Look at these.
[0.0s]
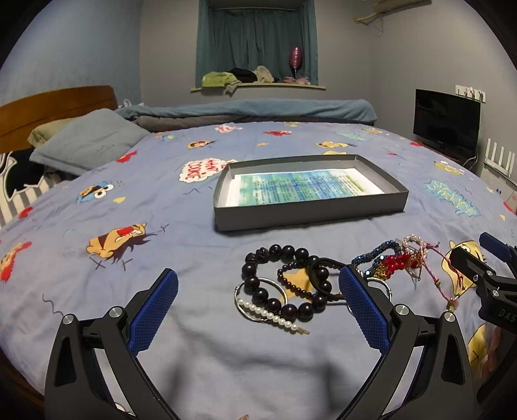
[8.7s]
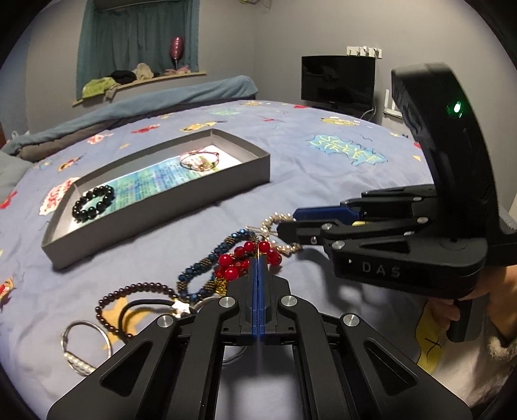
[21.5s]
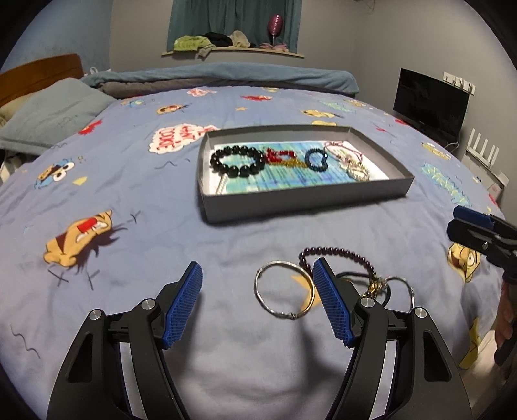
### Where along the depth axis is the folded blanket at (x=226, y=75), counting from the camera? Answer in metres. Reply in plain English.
Looks like 0.939 m.

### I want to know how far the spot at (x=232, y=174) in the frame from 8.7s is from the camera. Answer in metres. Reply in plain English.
It's 0.212 m away.

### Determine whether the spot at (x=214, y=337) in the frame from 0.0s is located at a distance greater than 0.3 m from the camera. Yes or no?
no

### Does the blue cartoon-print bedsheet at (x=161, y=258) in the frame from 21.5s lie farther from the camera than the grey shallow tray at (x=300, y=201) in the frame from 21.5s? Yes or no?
no

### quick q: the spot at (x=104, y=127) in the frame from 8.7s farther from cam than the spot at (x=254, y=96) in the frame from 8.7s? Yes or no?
no

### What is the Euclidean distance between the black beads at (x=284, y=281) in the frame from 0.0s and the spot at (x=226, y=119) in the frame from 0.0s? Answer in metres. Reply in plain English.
I get 1.168 m.

